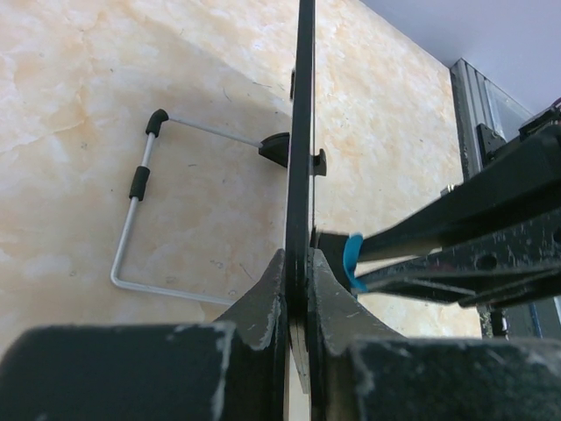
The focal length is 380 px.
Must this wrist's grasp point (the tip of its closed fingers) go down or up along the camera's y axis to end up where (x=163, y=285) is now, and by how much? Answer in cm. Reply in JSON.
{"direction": "down", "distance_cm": 3.3}

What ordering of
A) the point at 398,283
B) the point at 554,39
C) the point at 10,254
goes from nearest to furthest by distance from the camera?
1. the point at 398,283
2. the point at 10,254
3. the point at 554,39

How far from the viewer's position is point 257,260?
0.32 m

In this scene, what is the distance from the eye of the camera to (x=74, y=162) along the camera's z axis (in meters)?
0.28

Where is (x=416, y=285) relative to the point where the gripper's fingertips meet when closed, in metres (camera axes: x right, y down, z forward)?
(0.070, 0.023, 0.063)

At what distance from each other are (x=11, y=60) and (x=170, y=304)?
0.22 m

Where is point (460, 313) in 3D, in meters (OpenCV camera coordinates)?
(0.200, 0.115, 0.409)

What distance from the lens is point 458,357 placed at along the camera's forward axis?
32 mm

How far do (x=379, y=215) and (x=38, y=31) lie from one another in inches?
14.17

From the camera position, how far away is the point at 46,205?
10.17 inches

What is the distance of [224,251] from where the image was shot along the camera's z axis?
0.30 meters

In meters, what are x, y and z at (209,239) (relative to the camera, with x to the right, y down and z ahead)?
(-0.056, 0.023, 0.304)

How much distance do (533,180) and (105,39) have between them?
0.36m

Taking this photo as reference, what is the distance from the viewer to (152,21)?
38.5 centimetres

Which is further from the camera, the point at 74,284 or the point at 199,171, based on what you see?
the point at 199,171

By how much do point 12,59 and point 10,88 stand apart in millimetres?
29

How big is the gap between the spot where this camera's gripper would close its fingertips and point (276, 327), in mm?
69

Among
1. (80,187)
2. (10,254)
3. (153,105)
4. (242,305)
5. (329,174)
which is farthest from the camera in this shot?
(329,174)

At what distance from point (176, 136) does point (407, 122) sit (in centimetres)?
34.9

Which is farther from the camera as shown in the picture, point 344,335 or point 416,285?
point 416,285

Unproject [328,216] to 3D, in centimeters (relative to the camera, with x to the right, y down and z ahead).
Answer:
(4.8, 0.6, 37.8)

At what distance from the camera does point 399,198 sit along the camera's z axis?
17.78 inches

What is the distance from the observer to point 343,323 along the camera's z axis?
0.258ft

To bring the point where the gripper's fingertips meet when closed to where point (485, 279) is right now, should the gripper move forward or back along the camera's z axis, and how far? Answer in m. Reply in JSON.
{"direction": "forward", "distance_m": 0.036}

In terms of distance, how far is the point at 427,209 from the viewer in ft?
0.60

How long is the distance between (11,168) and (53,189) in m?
0.03

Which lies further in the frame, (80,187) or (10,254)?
(80,187)
